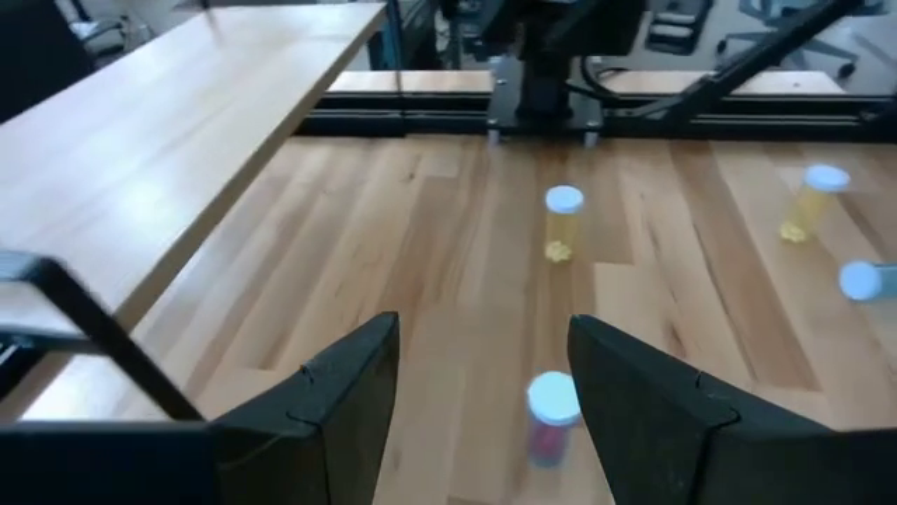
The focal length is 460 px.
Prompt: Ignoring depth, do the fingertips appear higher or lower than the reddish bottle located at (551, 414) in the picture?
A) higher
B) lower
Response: A

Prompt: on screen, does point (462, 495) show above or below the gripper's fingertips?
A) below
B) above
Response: A

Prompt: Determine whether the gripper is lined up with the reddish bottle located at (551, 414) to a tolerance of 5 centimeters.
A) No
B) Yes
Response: A

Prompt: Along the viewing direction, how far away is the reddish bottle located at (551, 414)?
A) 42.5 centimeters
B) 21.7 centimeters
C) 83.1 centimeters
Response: B

